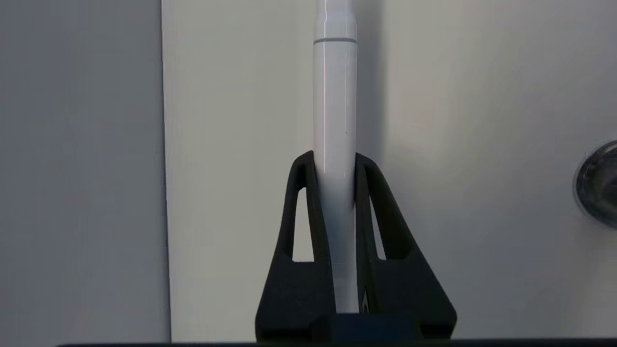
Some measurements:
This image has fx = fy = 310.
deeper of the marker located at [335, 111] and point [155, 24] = point [155, 24]
